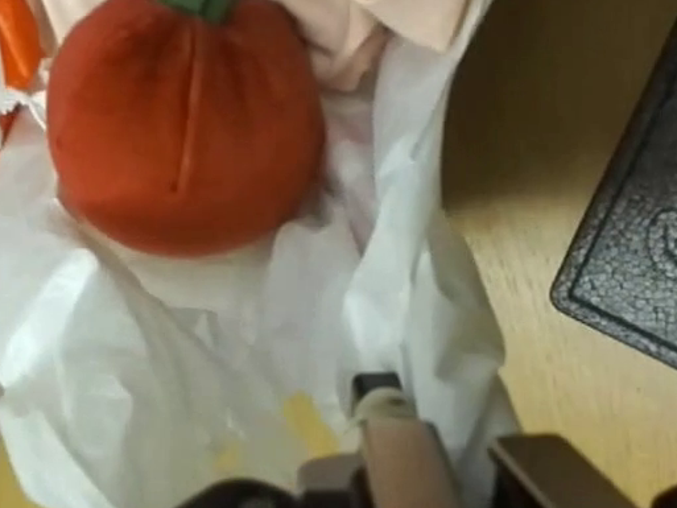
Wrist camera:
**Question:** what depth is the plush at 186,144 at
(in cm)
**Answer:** 19.2 cm

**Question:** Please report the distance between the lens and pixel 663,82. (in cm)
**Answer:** 28.4 cm

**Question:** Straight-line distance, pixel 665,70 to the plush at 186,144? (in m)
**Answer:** 0.153 m

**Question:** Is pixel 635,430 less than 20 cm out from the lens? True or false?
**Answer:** false

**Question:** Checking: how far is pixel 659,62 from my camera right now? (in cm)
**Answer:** 28.4 cm

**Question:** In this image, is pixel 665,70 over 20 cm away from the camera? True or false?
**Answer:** true

